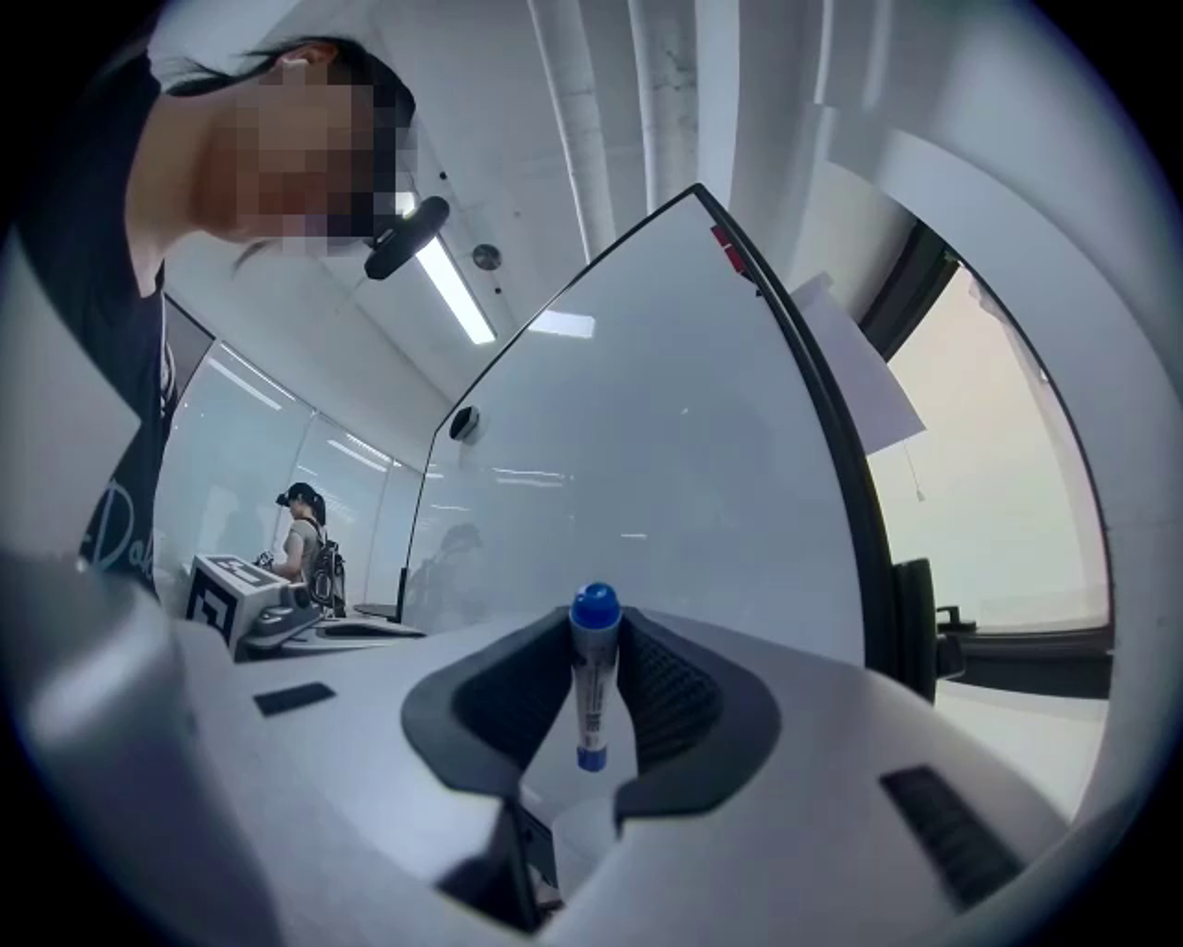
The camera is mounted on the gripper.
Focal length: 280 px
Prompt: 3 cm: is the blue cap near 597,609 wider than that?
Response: no

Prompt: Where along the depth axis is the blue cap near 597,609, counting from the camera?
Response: I'd estimate 74 mm.

